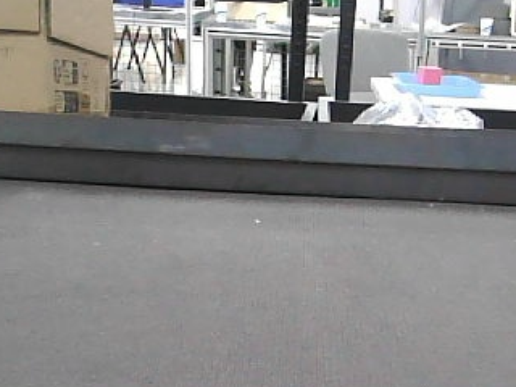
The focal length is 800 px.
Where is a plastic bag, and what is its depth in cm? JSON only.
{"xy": [399, 112], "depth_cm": 162.5}
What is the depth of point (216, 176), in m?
0.900
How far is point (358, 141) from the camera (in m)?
0.878
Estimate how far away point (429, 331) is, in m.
0.574
